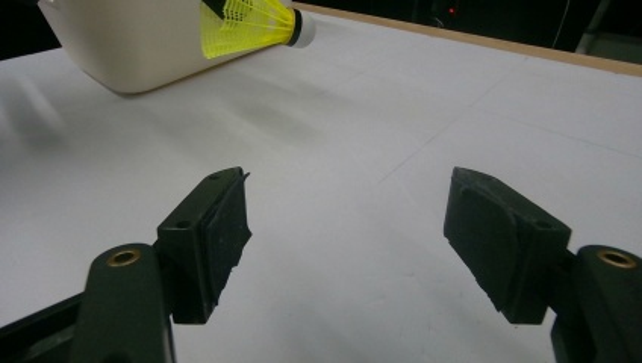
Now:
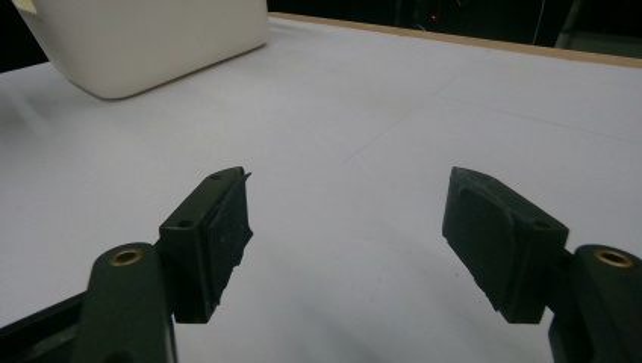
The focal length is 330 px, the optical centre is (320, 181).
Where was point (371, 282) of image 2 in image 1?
[422, 329]
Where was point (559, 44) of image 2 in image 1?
[581, 46]
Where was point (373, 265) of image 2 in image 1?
[422, 309]
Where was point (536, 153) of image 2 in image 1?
[591, 182]
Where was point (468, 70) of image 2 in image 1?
[506, 79]
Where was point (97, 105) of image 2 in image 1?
[113, 99]
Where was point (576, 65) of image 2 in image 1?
[624, 79]
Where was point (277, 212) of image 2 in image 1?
[312, 238]
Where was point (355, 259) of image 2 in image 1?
[401, 300]
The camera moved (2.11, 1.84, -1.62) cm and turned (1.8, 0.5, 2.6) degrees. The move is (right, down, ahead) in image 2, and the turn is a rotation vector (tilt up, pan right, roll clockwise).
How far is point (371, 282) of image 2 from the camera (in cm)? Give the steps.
Same point in image 1: (422, 329)
Lens distortion: small
Corrected for the turn = (422, 329) rotated by (-1.8, -0.5, -2.6) degrees = (427, 336)
Parallax in x = 427 - 371 = 56 px
Pixels from centre = 427 - 320 = 107 px
Depth = (focal length × move right - pixels from centre × move ahead) / parallax = (330 × 2.11 - 107 × (-1.62)) / 56 = (696.3 - (-173.34)) / 56 = 869.64 / 56 = 15.5 cm
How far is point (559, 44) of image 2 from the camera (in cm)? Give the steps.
Same point in image 1: (581, 46)
Lens distortion: small
Corrected for the turn = (581, 46) rotated by (-1.8, -0.5, -2.6) degrees = (567, 47)
Parallax in x = 567 - 559 = 8 px, too small to triangulate
Depth ≈ 128.7 cm
